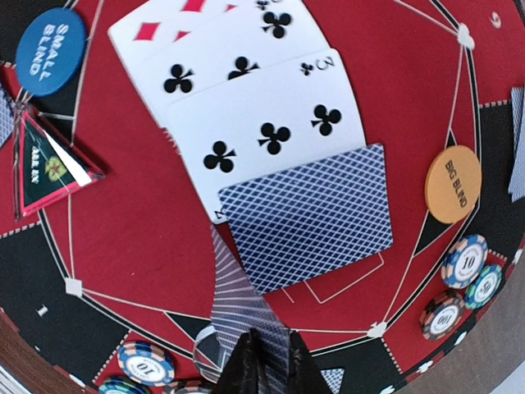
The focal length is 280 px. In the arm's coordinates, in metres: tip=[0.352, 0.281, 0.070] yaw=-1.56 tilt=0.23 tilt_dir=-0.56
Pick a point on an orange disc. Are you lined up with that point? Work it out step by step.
Orange disc: pixel (453, 185)
Going straight down, the gripper lands at: (257, 277)
Error right in the picture ≈ 0.119 m
Error up in the picture ≈ 0.046 m
Picture right, in the arm's axes = (cos(yaw), sin(yaw)) = (cos(-1.56), sin(-1.56)) = (0.011, -1.000)
Picture up, in the arm's axes = (-sin(yaw), cos(yaw)) = (1.000, 0.011)
Move = error right × picture right + error up × picture up = 0.119 × (0.011, -1.000) + 0.046 × (1.000, 0.011) = (0.047, -0.118) m
Target = tip + move = (0.352, 0.281) + (0.047, -0.118) = (0.399, 0.163) m
Distance to move = √(0.047² + (-0.118)²) = 0.127 m
Lined up (within 0.02 m)? 0.127 ≥ 0.02, so no
